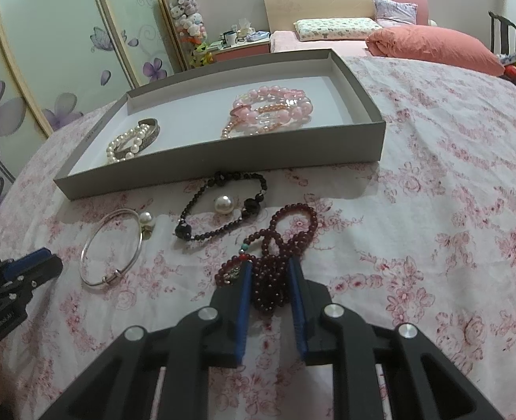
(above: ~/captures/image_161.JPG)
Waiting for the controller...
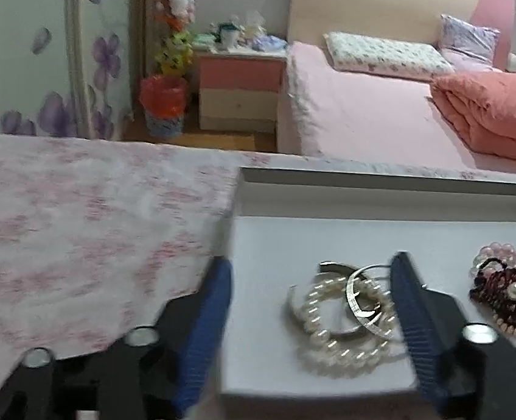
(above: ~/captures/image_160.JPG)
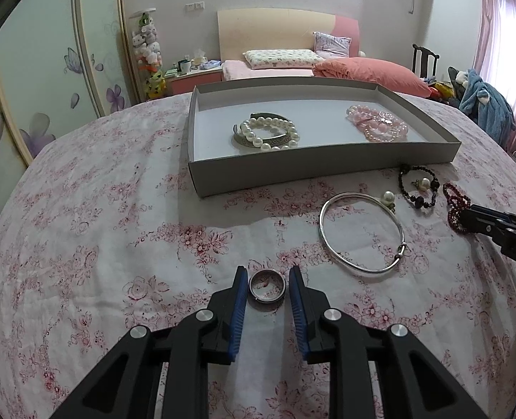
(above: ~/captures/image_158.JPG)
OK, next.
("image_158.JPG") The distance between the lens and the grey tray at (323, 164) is 0.174 metres.
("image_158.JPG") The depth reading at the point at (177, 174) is 0.195 metres.
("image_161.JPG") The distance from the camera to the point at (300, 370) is 0.095 metres.
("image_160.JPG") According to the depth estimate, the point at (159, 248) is 0.293 metres from the camera.
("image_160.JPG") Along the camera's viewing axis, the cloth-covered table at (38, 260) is 0.267 metres out.
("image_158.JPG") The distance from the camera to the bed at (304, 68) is 1.562 metres.
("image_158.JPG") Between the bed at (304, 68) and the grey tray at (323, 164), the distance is 1.838 metres.
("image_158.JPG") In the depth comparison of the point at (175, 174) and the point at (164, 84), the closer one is the point at (175, 174).
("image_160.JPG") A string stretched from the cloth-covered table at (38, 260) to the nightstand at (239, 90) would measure 1.811 metres.
